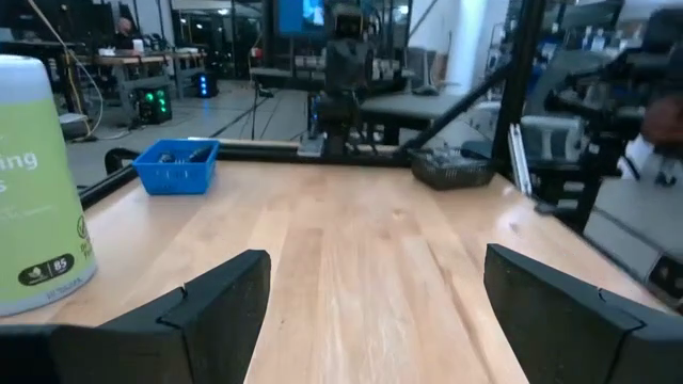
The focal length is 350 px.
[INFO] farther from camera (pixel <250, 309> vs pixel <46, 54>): pixel <46, 54>
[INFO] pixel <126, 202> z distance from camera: 53.5 centimetres
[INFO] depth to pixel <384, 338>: 30.9 centimetres
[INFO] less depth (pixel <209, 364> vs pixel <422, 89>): pixel <209, 364>
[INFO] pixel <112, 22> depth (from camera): 401.1 centimetres
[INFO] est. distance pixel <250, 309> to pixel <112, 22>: 518.9 centimetres
